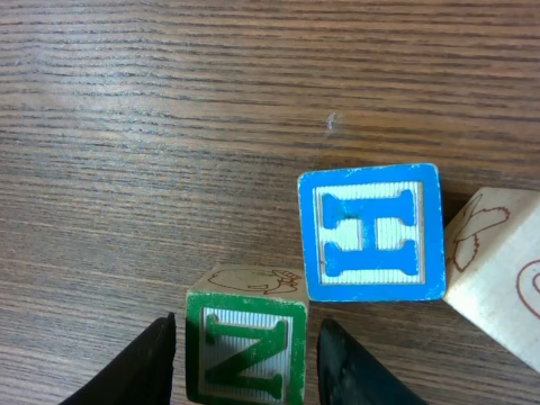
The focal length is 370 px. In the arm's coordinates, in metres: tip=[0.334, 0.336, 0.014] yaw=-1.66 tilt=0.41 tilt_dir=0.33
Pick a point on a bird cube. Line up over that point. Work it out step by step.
Bird cube: pixel (248, 298)
Going straight down, the gripper lands at: (245, 335)
Offset right in the picture ≈ 0.002 m
Offset up in the picture ≈ 0.012 m
Picture right, in the arm's axes = (cos(yaw), sin(yaw)) = (cos(-1.66), sin(-1.66)) = (-0.089, -0.996)
Picture up, in the arm's axes = (-sin(yaw), cos(yaw)) = (0.996, -0.089)
Move = offset right · picture right + offset up · picture up = 0.002 · (-0.089, -0.996) + 0.012 · (0.996, -0.089) = (0.012, -0.003) m
Goal = tip + move = (0.334, 0.336) + (0.012, -0.003) = (0.346, 0.333) m
Length of the move = √(0.012² + (-0.003)²) = 0.012 m
Already lined up (within 0.02 m)? 0.012 < 0.02, so yes
